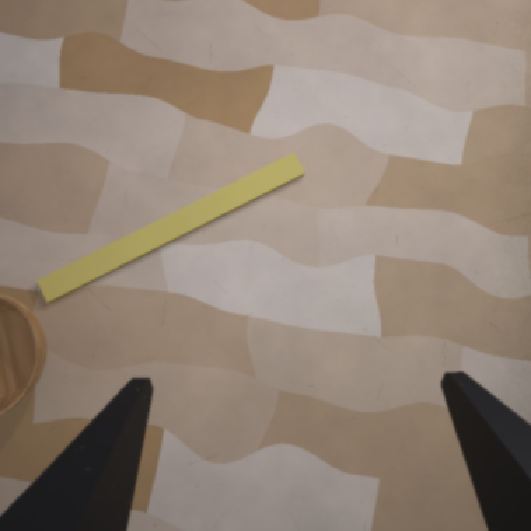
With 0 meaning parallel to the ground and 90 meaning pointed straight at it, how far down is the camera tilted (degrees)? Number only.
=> 82
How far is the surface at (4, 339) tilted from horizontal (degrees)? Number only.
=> 0
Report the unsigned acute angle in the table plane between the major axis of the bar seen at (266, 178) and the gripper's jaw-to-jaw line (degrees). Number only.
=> 27
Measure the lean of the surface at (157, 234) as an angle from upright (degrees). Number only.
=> 90
